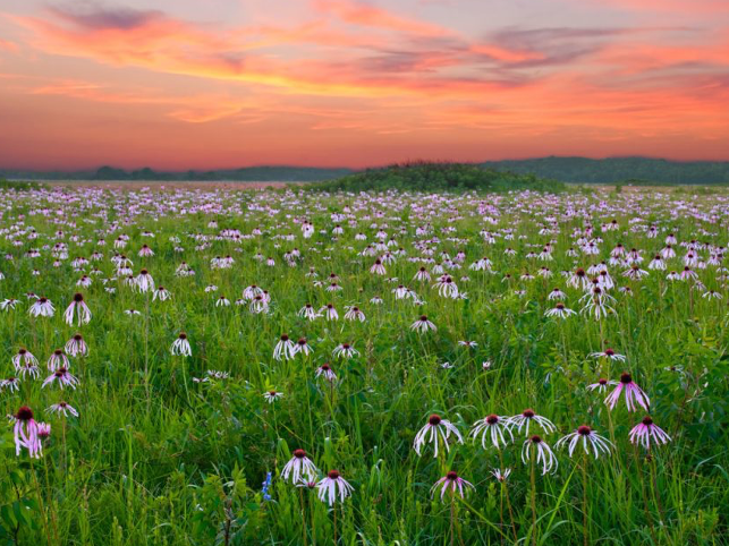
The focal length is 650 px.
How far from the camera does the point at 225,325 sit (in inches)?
249

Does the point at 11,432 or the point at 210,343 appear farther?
the point at 210,343

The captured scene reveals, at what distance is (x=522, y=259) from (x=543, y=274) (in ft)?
8.64

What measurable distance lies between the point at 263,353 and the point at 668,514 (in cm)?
320

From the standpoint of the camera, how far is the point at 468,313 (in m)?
5.70

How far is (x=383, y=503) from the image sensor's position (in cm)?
319

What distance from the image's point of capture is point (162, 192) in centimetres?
2513

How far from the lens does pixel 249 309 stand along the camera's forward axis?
6.43m

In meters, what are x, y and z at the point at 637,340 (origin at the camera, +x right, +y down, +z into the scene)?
(2.19, 0.54, 5.11)

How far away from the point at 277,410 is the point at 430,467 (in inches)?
40.5

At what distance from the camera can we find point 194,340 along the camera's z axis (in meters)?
5.51

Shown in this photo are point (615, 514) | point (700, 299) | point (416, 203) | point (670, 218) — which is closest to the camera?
point (615, 514)

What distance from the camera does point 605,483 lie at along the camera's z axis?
10.2ft

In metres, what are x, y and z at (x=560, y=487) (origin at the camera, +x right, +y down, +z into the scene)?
(0.98, 1.07, 3.21)

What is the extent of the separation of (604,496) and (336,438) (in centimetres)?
147

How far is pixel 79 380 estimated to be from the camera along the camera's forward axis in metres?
4.61

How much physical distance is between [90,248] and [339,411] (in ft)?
27.3

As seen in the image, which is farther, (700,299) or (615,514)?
(700,299)

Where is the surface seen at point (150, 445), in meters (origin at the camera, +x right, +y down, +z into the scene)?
(-1.20, 0.97, 3.71)

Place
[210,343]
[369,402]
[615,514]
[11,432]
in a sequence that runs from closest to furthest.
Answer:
[11,432] < [615,514] < [369,402] < [210,343]

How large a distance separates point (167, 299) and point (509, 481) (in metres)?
4.84

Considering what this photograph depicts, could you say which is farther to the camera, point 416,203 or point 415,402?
point 416,203

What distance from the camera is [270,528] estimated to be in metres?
2.94
